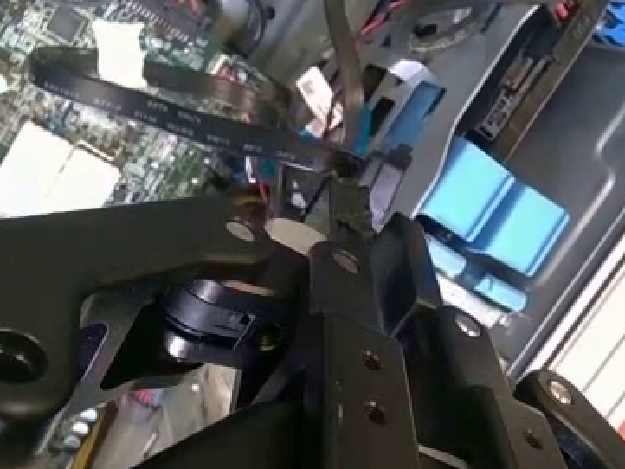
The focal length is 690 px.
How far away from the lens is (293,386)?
93mm

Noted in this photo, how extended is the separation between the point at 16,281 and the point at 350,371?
0.135ft

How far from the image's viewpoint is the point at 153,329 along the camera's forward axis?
0.356 ft

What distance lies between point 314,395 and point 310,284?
0.027 metres

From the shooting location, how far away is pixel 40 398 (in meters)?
0.067

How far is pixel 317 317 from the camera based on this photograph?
0.316ft

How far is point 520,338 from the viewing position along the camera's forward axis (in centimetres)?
24.4

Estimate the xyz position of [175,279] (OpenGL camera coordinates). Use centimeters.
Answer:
(-1.9, -0.6, -9.8)

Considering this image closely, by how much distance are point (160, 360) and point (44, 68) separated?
0.336 feet

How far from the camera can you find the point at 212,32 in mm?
315

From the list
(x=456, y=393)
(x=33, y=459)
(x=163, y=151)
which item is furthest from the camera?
(x=163, y=151)

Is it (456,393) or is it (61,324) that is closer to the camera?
(61,324)

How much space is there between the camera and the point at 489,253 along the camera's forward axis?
22.7cm

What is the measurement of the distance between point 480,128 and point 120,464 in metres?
0.220

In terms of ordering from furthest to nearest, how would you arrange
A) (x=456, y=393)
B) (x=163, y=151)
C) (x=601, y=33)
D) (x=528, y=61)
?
1. (x=163, y=151)
2. (x=601, y=33)
3. (x=528, y=61)
4. (x=456, y=393)

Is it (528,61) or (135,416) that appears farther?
(135,416)

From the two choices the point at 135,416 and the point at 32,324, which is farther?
the point at 135,416

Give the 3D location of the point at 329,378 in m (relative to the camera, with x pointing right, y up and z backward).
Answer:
(0.002, -0.018, -0.084)

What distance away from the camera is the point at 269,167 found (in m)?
0.270

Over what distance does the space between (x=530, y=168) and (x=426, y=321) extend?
0.601 ft

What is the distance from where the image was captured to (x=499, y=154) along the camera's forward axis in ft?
0.719

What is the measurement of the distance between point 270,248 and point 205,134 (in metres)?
0.067

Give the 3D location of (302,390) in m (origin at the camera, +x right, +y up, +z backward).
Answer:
(-0.001, -0.021, -0.090)
